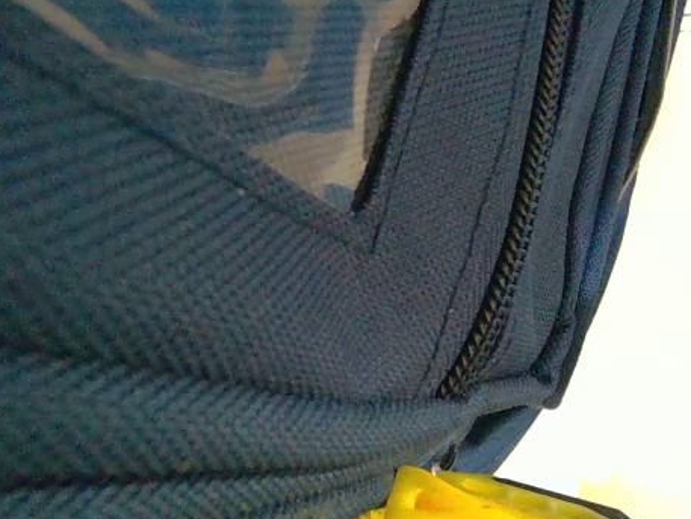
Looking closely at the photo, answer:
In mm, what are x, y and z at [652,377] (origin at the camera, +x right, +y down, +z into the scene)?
(355, 136, 664)

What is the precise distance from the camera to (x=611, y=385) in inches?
27.04

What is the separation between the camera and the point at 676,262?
67.1 centimetres

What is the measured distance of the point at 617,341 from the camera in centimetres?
69.1

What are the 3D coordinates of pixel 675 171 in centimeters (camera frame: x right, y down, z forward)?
(39.1, -10.4, 68.9)

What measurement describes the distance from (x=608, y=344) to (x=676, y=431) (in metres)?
0.12

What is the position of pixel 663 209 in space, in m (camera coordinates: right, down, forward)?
(0.377, -0.059, 0.689)

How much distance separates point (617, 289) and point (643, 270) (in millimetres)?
37

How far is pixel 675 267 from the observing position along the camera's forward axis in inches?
26.43

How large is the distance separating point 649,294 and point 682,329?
0.05 meters

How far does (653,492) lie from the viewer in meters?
0.64

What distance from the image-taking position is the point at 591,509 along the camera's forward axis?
0.509 feet

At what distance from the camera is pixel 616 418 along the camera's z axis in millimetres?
678

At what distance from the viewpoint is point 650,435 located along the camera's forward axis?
2.148 feet

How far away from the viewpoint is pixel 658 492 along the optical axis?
640 millimetres
